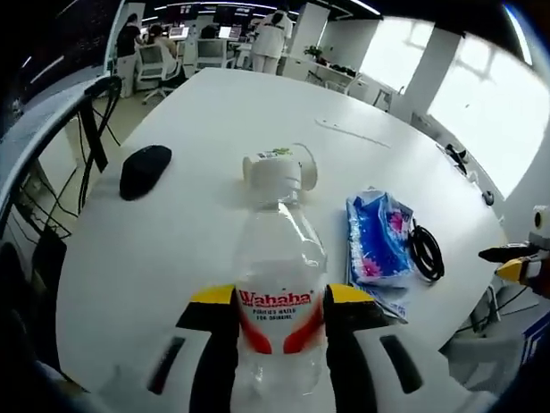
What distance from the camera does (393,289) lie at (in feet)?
0.629

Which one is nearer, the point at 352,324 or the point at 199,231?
the point at 352,324

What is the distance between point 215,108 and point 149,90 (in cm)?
298.7

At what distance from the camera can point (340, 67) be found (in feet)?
8.971

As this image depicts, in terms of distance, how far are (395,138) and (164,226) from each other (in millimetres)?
835

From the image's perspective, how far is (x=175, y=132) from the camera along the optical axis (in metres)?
0.312

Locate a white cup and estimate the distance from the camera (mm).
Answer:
(306, 170), 231 mm

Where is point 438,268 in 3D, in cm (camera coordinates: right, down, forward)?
(29.5, 11.5, 23.0)

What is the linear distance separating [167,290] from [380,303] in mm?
224

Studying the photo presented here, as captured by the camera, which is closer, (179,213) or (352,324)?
(352,324)

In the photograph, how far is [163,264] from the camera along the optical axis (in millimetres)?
167

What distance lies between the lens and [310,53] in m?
2.702

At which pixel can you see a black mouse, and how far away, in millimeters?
[144,170], 208 millimeters

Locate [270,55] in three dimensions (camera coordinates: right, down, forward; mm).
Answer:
(-83, -2096, 2016)

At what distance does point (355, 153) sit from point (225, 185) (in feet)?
1.074

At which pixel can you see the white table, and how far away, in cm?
[259, 106], 46.6 cm

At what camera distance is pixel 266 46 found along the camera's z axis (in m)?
1.900

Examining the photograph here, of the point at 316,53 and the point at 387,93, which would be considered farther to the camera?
the point at 316,53

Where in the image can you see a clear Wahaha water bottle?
(278, 257)

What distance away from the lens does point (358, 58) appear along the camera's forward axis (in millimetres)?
3277

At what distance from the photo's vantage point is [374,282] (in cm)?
17.9
